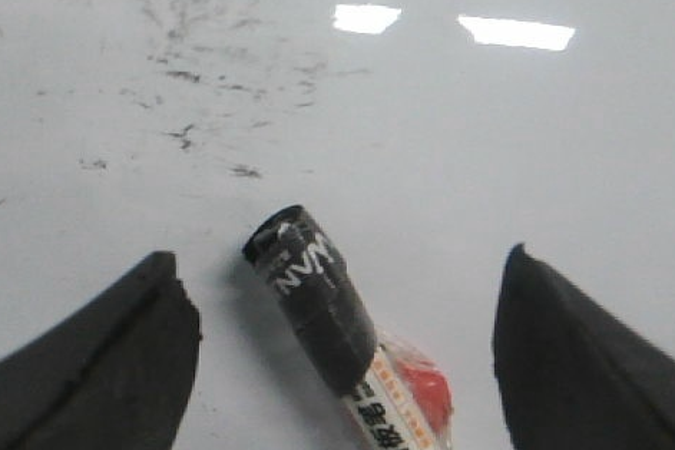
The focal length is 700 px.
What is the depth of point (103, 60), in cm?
18.6
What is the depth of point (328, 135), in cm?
19.5
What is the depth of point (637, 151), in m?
0.204
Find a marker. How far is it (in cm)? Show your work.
Position in the image: (288, 250)
Edges: (335, 393), (389, 358)
Size in pixels = sqrt((389 - 335)^2 + (393 - 358)^2) = 64 px
Physical size ≈ 1.7 cm
Depth = focal length * physical size / size in pixels = 700 * 1.7 / 64 = 18.6 cm
